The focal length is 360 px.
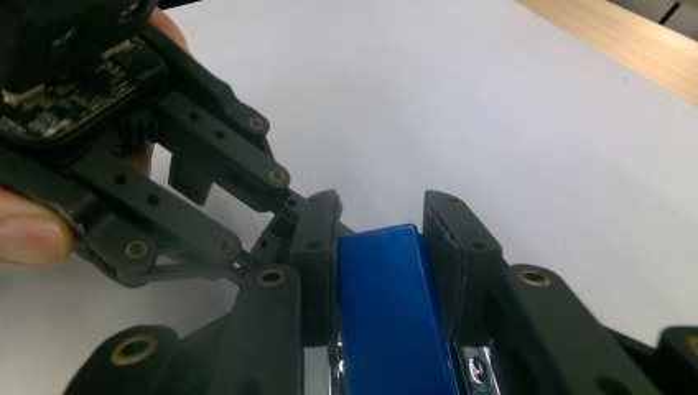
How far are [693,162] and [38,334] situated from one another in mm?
316

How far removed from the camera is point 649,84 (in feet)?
0.707

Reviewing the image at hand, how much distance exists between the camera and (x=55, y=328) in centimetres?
15.4

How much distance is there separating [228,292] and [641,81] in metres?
0.266

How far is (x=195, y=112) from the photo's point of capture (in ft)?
0.400

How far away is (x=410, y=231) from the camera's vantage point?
0.083 m

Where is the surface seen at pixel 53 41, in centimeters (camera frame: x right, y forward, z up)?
(-7.4, 8.9, 3.9)

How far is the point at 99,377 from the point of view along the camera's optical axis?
0.162 feet

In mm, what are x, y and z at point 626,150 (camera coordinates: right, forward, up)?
(146, 186, 24)

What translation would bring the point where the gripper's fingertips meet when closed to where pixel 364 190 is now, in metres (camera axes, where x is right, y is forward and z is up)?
(0.000, 0.074, 0.010)

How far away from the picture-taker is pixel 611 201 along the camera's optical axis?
0.168 m

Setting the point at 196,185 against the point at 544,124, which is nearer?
the point at 196,185

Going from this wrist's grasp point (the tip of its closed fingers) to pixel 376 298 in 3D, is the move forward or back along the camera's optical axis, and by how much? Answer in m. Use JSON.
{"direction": "back", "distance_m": 0.037}

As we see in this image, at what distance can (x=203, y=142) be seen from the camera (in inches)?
4.81

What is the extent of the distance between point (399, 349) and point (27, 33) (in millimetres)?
109

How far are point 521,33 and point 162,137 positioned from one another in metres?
0.257

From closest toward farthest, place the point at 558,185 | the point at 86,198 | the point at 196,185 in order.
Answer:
the point at 86,198 < the point at 196,185 < the point at 558,185

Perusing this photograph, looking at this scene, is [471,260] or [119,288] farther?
[119,288]

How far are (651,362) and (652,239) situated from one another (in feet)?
0.423

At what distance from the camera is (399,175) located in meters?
0.190

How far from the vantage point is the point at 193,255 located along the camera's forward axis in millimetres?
103

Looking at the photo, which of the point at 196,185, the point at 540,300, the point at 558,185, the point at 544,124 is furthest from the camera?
the point at 544,124

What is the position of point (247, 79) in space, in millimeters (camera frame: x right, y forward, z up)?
(-73, 258, 85)

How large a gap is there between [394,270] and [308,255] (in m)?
0.020

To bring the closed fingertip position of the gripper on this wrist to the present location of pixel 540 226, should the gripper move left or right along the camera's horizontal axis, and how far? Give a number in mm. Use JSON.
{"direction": "right", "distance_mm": 80}

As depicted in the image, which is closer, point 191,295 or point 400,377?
point 400,377

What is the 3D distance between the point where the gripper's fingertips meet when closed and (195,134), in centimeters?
6.7
